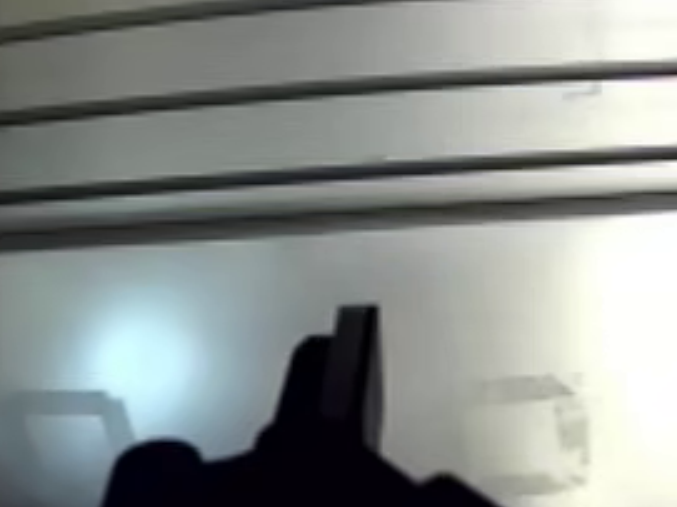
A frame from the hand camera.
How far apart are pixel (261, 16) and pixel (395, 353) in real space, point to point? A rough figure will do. Roughly 216 mm.
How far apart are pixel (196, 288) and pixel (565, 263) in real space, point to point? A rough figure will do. Roughly 217 mm.
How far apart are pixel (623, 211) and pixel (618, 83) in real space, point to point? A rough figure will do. Roughly 74 mm.
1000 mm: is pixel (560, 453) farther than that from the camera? No.
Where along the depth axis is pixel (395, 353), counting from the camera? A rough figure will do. Roughly 579 mm.
